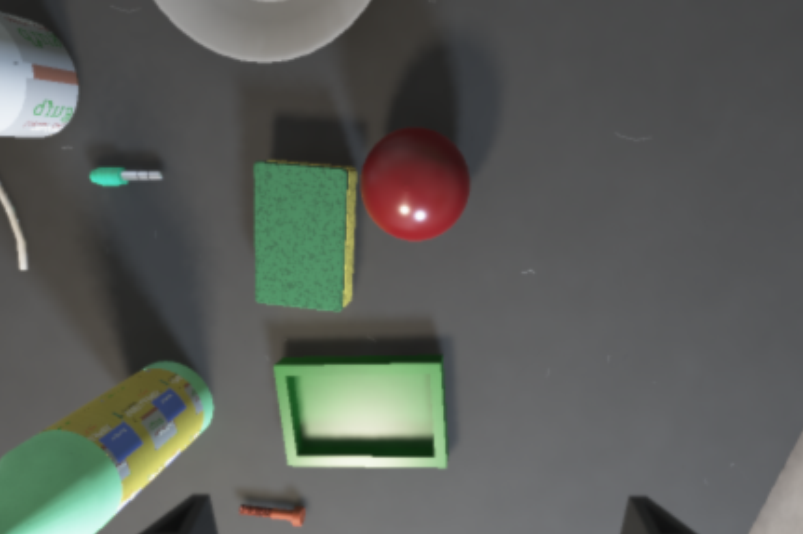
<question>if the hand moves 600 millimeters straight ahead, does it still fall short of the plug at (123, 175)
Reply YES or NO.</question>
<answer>NO</answer>
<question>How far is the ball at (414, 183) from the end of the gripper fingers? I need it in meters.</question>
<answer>Something like 0.224 meters.</answer>
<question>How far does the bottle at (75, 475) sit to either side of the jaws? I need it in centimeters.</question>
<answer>My estimate is 18.9 centimeters to the left.</answer>
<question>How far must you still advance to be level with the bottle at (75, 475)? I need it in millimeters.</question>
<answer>Roughly 148 millimeters.</answer>
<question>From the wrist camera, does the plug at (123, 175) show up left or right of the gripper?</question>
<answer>Confirmed: left.</answer>
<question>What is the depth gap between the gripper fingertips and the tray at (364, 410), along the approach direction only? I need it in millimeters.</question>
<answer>Roughly 262 millimeters ahead of the tips.</answer>
